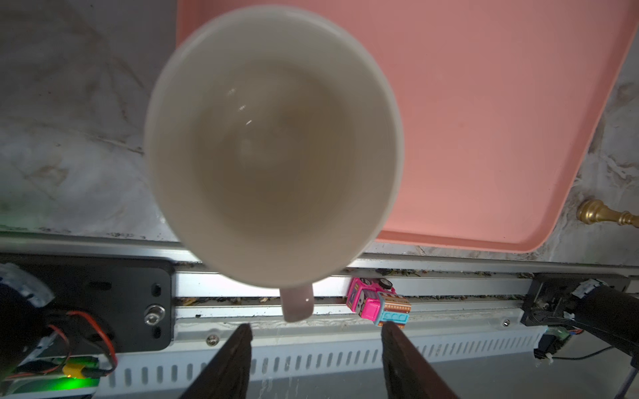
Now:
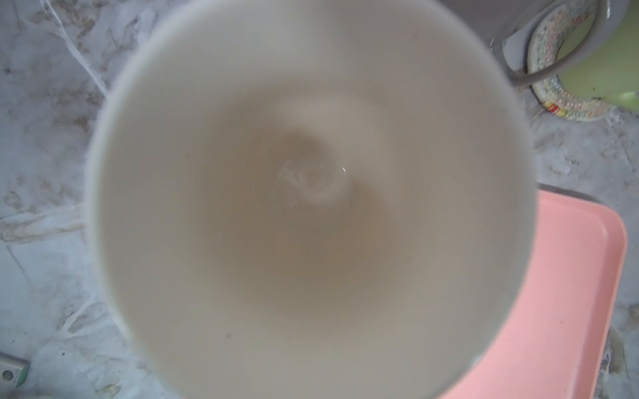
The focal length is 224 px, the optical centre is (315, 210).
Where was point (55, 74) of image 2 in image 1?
out of view
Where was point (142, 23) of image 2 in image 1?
out of view
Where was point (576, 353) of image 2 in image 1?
[575, 130]
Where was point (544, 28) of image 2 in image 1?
out of view
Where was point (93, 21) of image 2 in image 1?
out of view
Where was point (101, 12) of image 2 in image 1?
out of view
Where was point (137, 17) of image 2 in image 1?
out of view
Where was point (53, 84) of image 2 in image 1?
out of view
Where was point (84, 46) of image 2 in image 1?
out of view
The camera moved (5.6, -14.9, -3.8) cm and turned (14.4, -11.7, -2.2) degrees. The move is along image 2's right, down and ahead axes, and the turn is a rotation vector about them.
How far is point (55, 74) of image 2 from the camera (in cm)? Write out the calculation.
Match in image 1: out of view, so can't triangulate
Depth by eye ≈ 19.7 cm
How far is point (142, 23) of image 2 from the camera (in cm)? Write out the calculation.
Match in image 1: out of view, so can't triangulate
Depth by eye ≈ 19.9 cm
